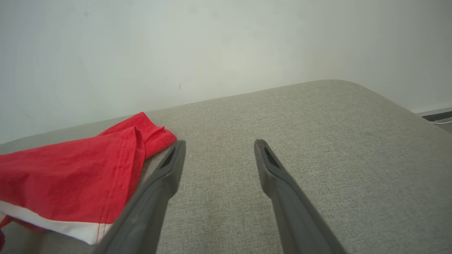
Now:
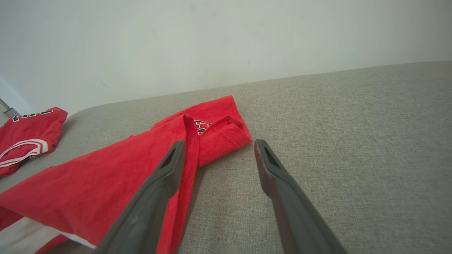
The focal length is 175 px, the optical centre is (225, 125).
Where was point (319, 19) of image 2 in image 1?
[233, 50]
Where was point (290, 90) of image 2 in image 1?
[206, 111]
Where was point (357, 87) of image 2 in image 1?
[256, 105]
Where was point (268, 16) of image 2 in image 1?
[190, 47]
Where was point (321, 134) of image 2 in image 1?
[219, 147]
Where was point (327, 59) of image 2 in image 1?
[245, 82]
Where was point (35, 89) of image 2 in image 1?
out of view
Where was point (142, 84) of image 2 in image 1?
[70, 112]
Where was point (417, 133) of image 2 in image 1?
[286, 138]
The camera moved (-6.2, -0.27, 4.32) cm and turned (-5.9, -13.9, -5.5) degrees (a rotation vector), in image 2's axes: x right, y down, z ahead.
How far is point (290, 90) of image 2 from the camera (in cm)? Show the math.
Same point in image 1: (206, 111)
Lens distortion: small
With the camera's turn undone = (206, 111) rotated by (5.9, 13.9, 5.5) degrees = (251, 93)
Shift in x = 251 - 290 = -39 px
Pixels from centre = 251 - 225 = 26 px
Depth = (focal length · move right - pixels from centre · move ahead) / shift = (175 · (-6.2) - 26 · 4.32) / (-39) = (-1085 - 112.32) / (-39) = -1197.32 / (-39) = 30.7 cm
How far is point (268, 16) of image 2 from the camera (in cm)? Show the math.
Same point in image 1: (190, 47)
Lens distortion: small
With the camera's turn undone = (190, 47) rotated by (5.9, 13.9, 5.5) degrees = (241, 24)
Shift in x = 241 - 268 = -27 px
Pixels from centre = 241 - 225 = 16 px
Depth = (focal length · move right - pixels from centre · move ahead) / shift = (175 · (-6.2) - 16 · 4.32) / (-27) = (-1085 - 69.12) / (-27) = -1154.12 / (-27) = 42.7 cm
